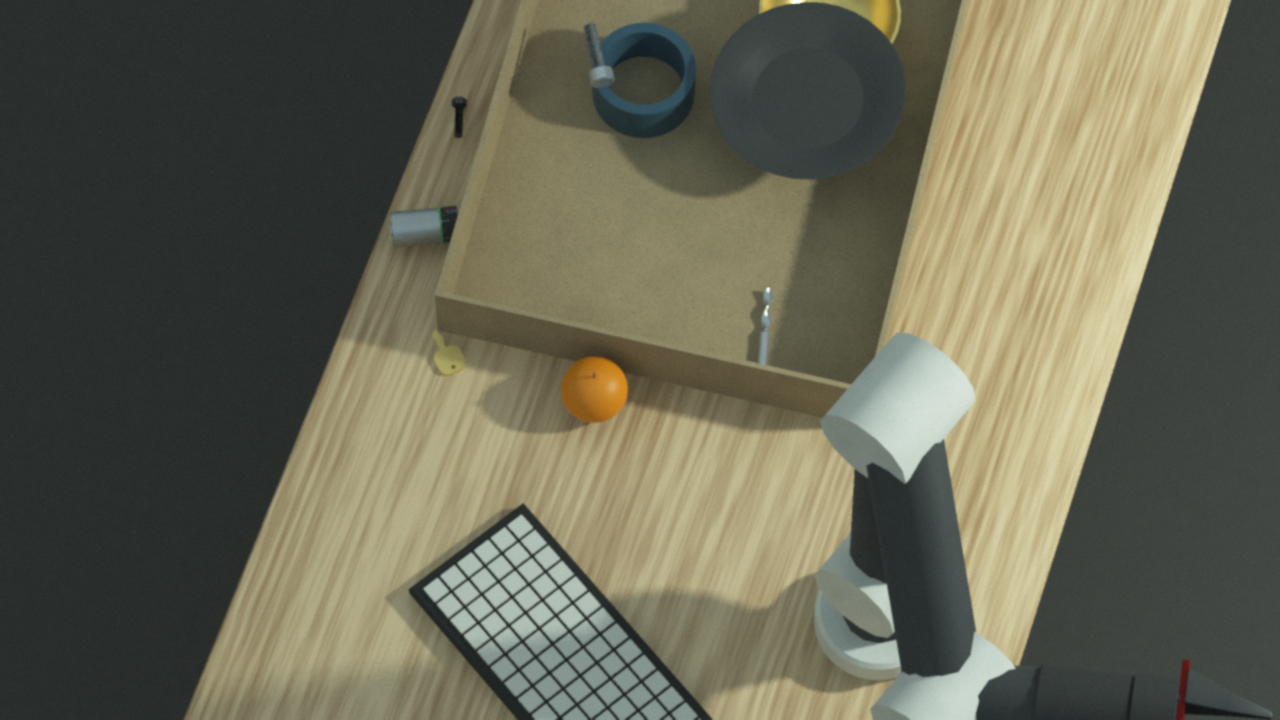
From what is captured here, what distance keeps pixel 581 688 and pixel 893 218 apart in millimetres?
545

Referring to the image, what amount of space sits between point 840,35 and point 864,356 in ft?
1.00

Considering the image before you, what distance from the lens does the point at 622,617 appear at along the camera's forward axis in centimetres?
369.6

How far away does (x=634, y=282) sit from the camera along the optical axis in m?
3.84

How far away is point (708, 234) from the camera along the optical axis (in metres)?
3.86

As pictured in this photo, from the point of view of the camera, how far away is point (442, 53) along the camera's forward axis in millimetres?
4707

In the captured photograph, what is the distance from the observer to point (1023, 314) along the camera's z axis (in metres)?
3.83

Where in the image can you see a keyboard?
[547, 631]

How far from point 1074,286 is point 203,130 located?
3.993ft

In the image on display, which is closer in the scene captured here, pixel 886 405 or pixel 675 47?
pixel 886 405

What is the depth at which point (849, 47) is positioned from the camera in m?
3.88

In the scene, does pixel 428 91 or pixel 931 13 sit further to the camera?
pixel 428 91

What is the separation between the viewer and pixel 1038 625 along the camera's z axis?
14.540 feet

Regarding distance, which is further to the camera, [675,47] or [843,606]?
[675,47]

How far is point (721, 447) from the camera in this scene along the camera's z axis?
377.8 cm

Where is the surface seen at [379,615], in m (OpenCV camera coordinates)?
(-0.230, 0.226, 3.709)

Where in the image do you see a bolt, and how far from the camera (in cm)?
(459, 108), 390.6 cm

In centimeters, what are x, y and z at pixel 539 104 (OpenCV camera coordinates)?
(-9.4, -23.8, 391.6)

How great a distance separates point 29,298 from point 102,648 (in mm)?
418
